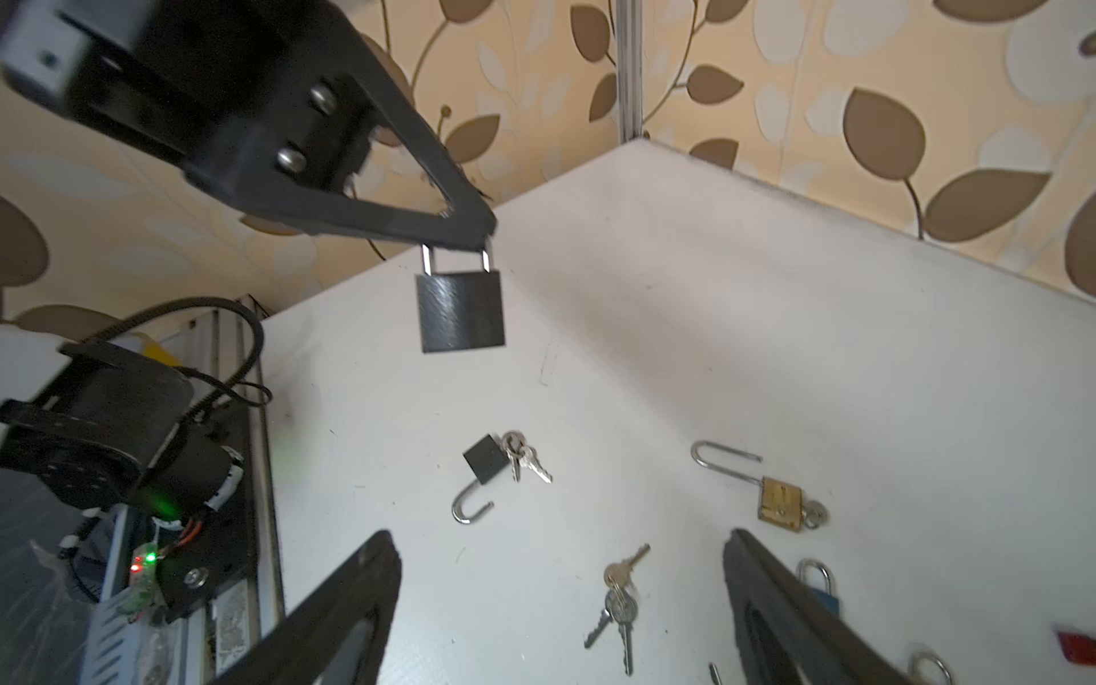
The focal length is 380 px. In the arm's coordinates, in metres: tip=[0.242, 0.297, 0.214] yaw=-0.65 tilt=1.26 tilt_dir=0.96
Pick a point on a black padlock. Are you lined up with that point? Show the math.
Black padlock: at (460, 310)
Where the gripper would land, going straight down: (599, 671)
Error right in the image ≈ -0.034 m
Error up in the image ≈ 0.075 m
Image right, in the arm's axes = (cos(yaw), sin(yaw)) = (cos(-0.65), sin(-0.65)) = (0.796, -0.605)
Image up, in the arm's axes = (-sin(yaw), cos(yaw)) = (0.605, 0.796)
Move = error right × image right + error up × image up = -0.034 × (0.796, -0.605) + 0.075 × (0.605, 0.796) = (0.018, 0.080) m
Goal = tip + move = (0.242, 0.297) + (0.018, 0.080) = (0.260, 0.377) m
Distance to move = √(0.018² + 0.080²) = 0.082 m
Lined up (within 0.02 m)? 0.082 ≥ 0.02, so no
